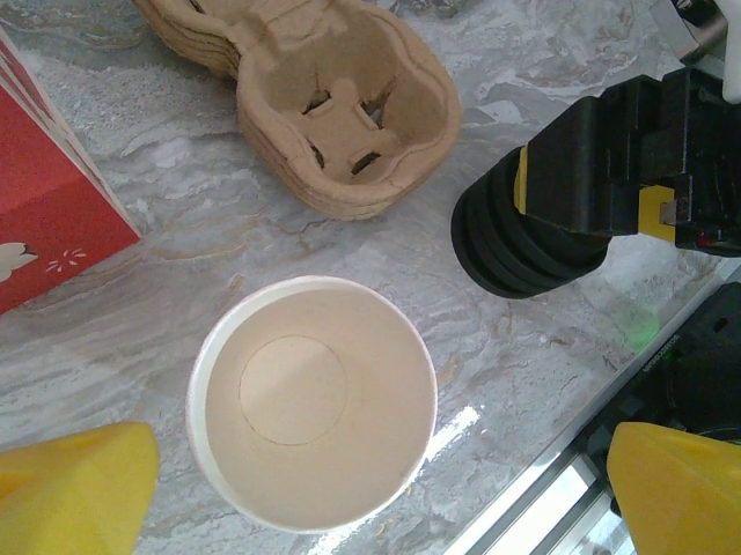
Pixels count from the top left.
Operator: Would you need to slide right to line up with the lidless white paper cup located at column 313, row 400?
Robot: no
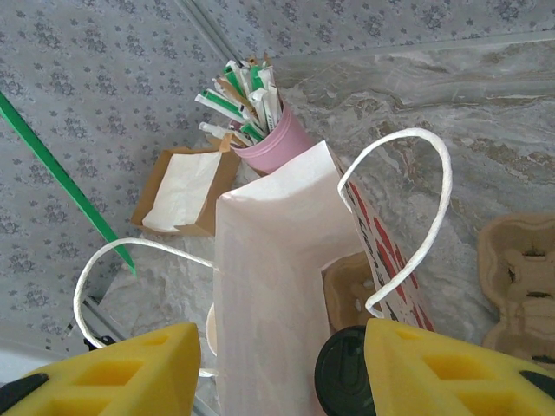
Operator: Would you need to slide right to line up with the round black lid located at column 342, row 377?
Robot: yes
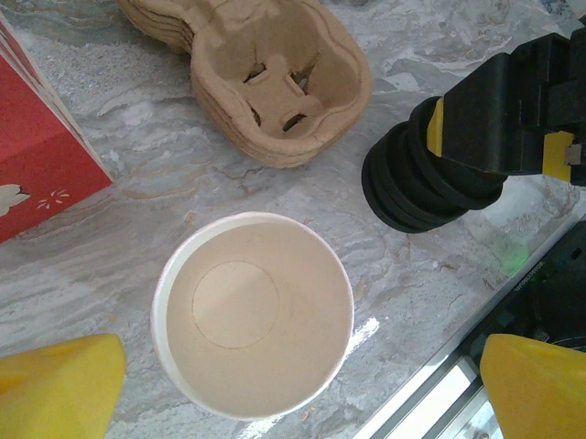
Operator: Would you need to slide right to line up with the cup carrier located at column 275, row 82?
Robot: no
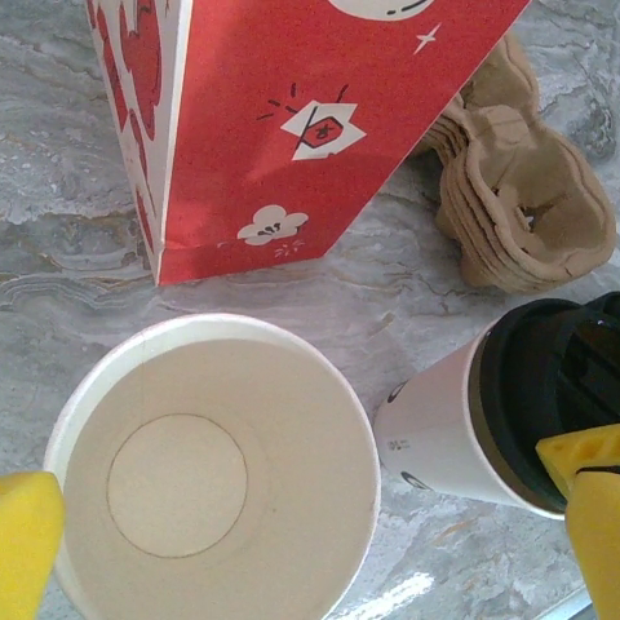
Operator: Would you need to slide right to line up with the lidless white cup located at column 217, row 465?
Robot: no
